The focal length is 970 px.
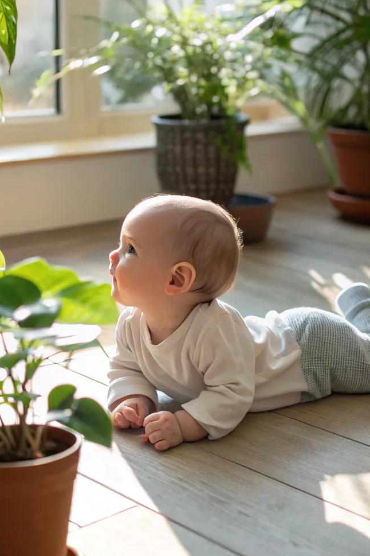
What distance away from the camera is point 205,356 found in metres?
1.56

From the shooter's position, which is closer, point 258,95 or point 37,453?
point 37,453

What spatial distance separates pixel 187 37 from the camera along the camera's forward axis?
9.52 feet

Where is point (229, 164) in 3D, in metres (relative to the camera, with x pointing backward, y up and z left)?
(-2.98, 0.35, -0.14)

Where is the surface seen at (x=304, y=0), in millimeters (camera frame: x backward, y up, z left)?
(-3111, 904, -390)

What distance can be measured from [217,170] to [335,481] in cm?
164

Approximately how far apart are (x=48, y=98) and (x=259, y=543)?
233 cm

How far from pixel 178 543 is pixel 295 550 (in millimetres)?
150

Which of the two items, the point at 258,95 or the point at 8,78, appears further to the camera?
the point at 258,95

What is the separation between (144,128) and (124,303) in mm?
2108

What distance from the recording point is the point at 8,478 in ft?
3.41

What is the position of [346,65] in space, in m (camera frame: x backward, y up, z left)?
(-3.83, 0.85, -0.65)

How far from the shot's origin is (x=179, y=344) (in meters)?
1.59

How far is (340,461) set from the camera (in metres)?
1.51

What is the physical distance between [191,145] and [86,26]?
26.4 inches

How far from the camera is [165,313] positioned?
1.58 m

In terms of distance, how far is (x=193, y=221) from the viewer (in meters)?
1.52

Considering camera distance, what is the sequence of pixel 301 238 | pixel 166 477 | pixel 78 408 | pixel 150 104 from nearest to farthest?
pixel 78 408, pixel 166 477, pixel 301 238, pixel 150 104

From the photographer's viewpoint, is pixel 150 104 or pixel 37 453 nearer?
pixel 37 453

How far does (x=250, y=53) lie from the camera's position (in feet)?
9.76

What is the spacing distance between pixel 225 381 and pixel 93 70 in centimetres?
199

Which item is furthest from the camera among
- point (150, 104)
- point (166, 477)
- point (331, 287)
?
point (150, 104)

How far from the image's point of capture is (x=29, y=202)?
9.89ft
